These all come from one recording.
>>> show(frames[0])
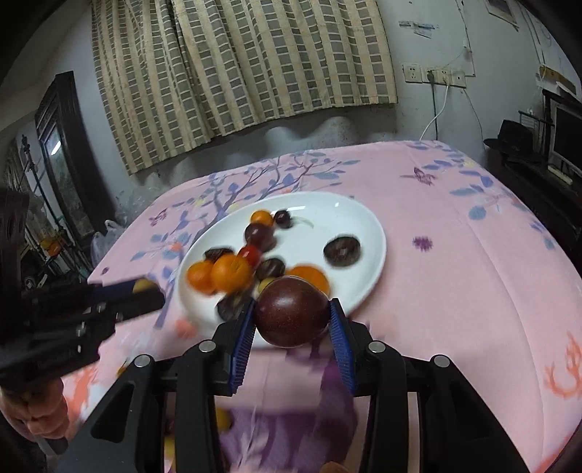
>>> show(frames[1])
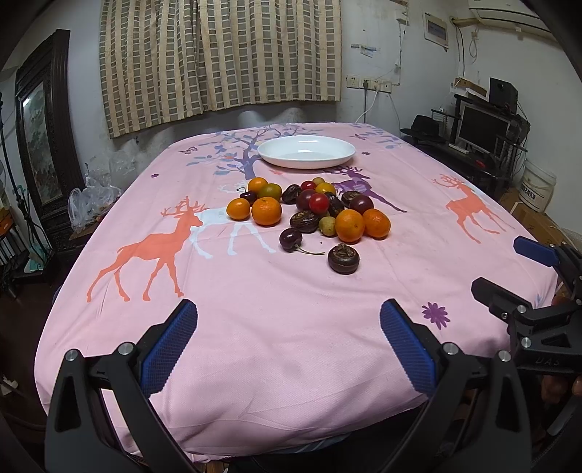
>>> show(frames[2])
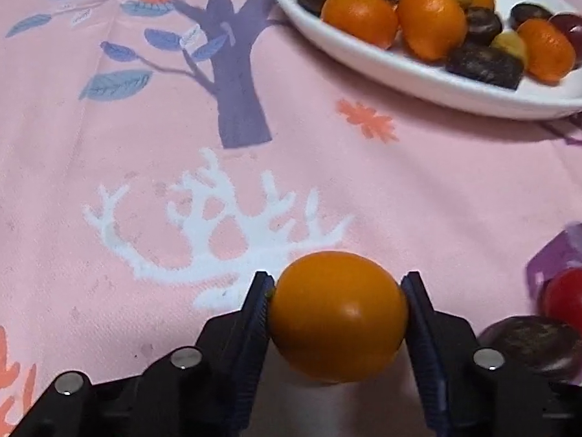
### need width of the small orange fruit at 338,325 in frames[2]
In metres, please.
0.038

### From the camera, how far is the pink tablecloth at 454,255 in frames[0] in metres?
0.207

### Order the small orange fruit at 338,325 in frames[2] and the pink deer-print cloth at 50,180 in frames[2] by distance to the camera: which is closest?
small orange fruit

